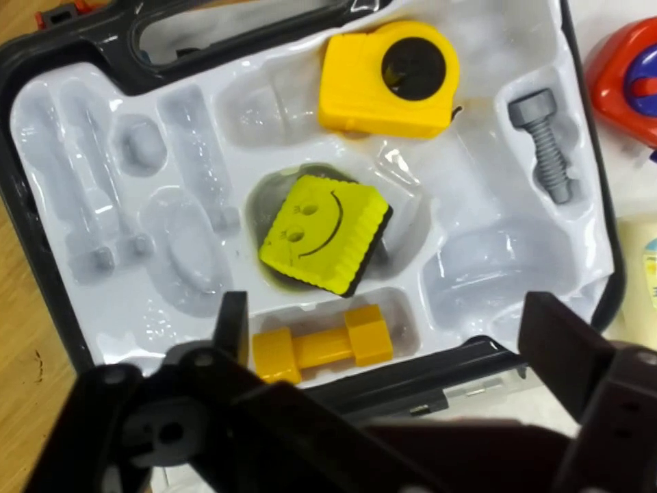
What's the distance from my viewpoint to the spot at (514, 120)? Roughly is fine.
around 24 centimetres

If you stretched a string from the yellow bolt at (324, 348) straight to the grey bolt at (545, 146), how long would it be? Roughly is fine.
around 14 centimetres

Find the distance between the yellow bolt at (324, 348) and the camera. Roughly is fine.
around 25 centimetres

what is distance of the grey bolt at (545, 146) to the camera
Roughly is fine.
around 24 centimetres

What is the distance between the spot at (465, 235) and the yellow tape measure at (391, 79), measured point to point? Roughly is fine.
around 9 centimetres

